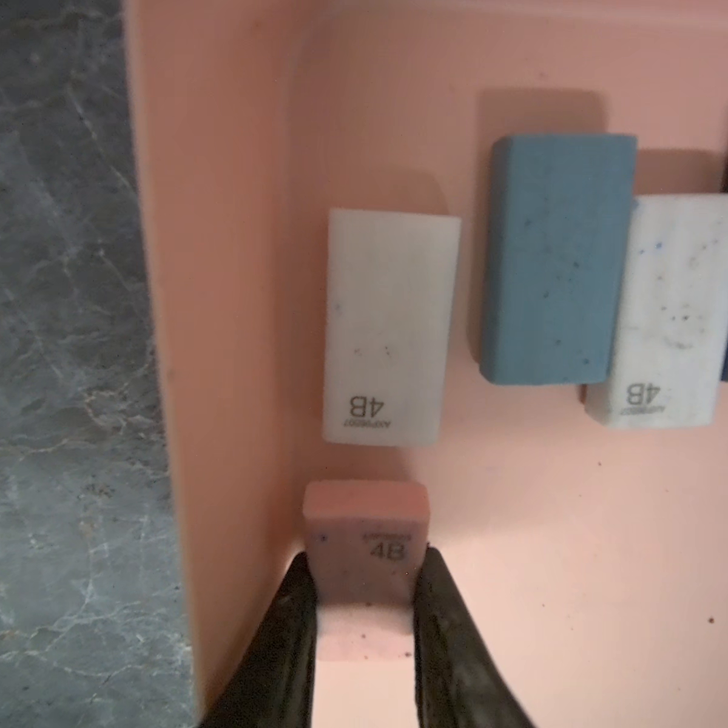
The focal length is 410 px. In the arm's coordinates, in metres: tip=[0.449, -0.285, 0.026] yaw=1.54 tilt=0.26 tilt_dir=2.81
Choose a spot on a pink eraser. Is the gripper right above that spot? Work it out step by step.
Pink eraser: pixel (363, 519)
Spot straight below the gripper: (367, 579)
Offset right in the picture ≈ -0.002 m
Offset up in the picture ≈ 0.023 m
Picture right, in the arm's axes = (cos(yaw), sin(yaw)) = (cos(1.54), sin(1.54)) = (0.031, 1.000)
Picture up, in the arm's axes = (-sin(yaw), cos(yaw)) = (-1.000, 0.031)
Move = offset right × picture right + offset up × picture up = -0.002 × (0.031, 1.000) + 0.023 × (-1.000, 0.031) = (-0.023, -0.001) m
Goal = tip + move = (0.449, -0.285) + (-0.023, -0.001) = (0.426, -0.286) m
Distance to move = √((-0.023)² + (-0.001)²) = 0.023 m
Lined up (within 0.02 m)? 0.023 ≥ 0.02, so no
